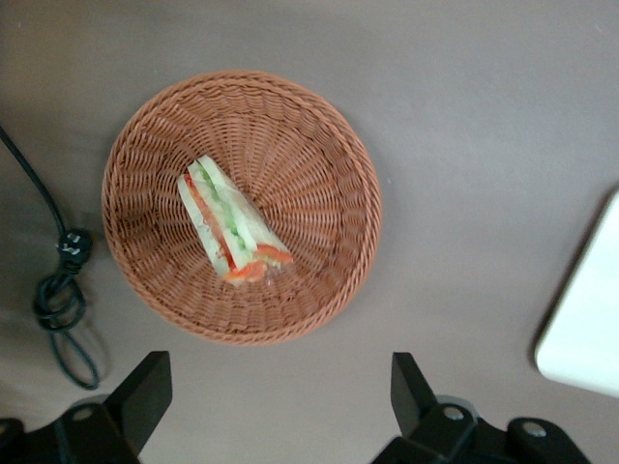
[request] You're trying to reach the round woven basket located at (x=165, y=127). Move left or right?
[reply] Left, that's it.
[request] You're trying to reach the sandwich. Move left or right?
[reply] Left, that's it.
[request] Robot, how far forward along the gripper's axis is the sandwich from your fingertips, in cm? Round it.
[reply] The sandwich is 18 cm ahead.
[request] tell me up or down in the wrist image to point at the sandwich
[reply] Go up.
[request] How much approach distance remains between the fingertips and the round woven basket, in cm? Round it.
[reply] Estimated 25 cm.
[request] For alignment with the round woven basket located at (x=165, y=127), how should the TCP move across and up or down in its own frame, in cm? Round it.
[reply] Go 14 cm to the left and 13 cm up.
